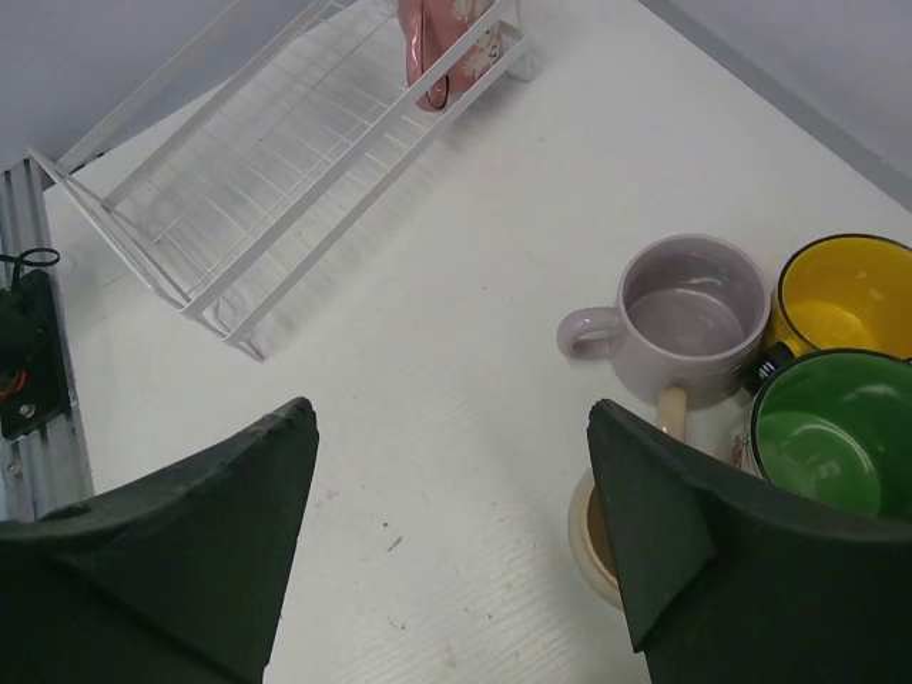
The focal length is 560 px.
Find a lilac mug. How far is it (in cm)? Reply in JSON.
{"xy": [686, 321], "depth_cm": 42.6}
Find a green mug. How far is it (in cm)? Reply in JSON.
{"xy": [824, 433], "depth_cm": 36.8}
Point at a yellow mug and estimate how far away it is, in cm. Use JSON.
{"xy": [844, 291], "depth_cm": 37.7}
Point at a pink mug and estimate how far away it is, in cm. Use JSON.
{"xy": [435, 24], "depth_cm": 45.6}
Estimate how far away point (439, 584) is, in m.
0.395
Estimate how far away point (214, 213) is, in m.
0.605
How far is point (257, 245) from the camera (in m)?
0.435
